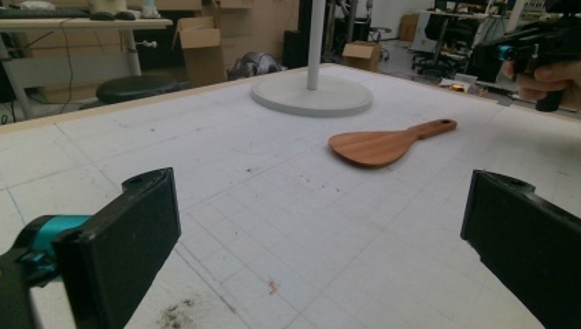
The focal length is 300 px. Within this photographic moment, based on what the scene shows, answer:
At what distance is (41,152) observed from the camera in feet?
1.000

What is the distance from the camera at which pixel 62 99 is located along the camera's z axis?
201.9 centimetres

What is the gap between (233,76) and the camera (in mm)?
2540

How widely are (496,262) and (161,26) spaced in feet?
5.669

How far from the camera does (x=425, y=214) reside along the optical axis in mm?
254

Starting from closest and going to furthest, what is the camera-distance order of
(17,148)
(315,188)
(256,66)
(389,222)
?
(389,222) → (315,188) → (17,148) → (256,66)

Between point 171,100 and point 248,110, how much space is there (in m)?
0.126

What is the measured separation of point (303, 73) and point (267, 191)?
42.2 cm

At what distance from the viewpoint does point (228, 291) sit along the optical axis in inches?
7.00

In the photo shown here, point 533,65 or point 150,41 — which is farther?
point 150,41

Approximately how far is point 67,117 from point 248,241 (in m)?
0.337

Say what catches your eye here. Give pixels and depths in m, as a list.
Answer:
- paddle (373, 145): 0.345 m

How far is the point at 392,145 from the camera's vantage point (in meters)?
0.349

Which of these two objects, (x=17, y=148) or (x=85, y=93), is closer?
(x=17, y=148)

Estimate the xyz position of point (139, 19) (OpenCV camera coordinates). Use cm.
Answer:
(-73.1, -69.9, 142.4)

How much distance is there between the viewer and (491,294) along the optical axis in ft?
0.613

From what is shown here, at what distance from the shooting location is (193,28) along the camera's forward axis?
6.711 ft

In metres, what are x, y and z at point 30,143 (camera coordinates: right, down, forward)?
(-0.282, -0.023, 0.321)
